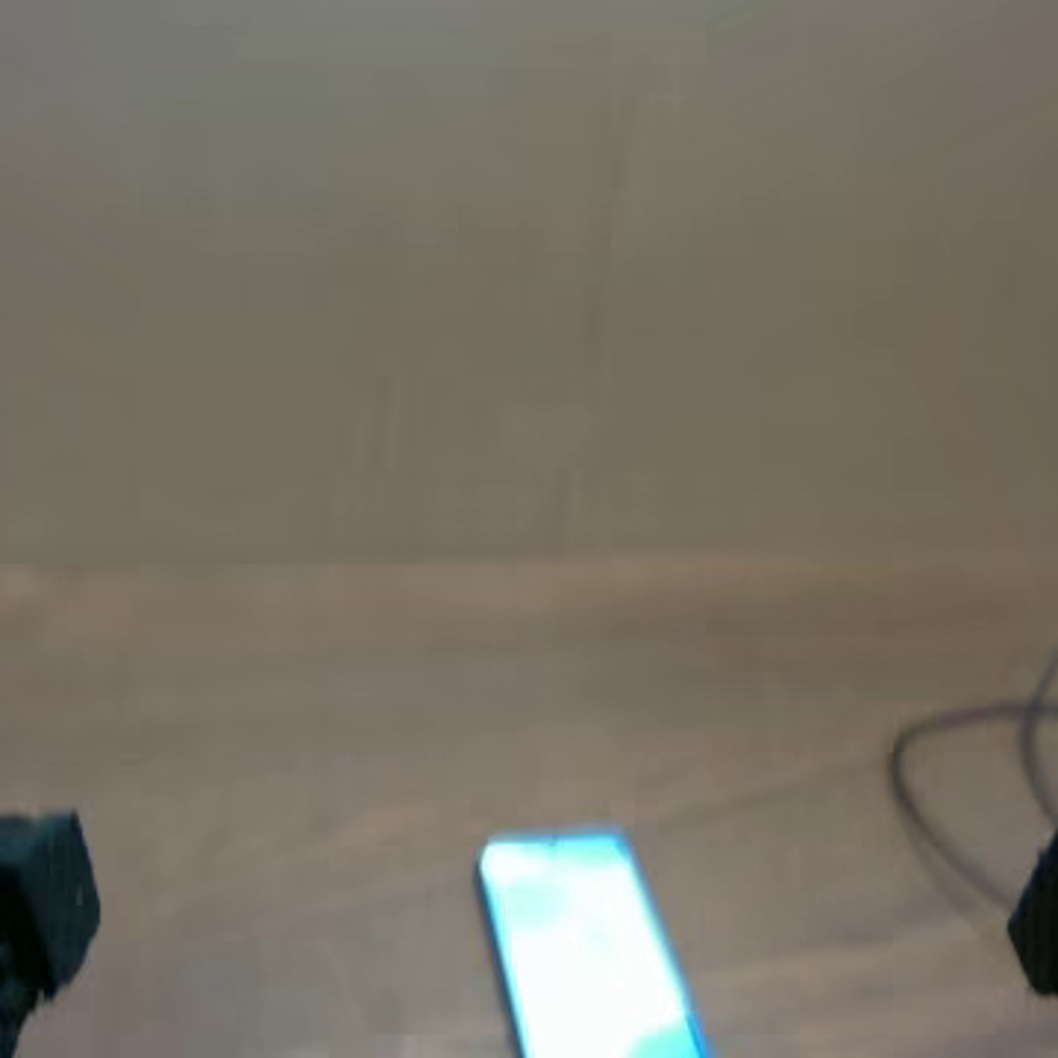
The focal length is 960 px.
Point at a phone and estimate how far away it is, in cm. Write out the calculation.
Position in the image: (586, 953)
Endpoints: (503, 969), (663, 932)
Size in pixels = sqrt((663 - 503)^2 + (969 - 932)^2) = 164 px
Physical size ≈ 7.6 cm
Distance from the camera = focal length * physical size / size in pixels = 960 * 7.6 / 164 = 44.5 cm
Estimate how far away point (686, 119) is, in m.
0.624
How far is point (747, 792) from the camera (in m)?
0.531
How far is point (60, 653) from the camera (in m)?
0.554
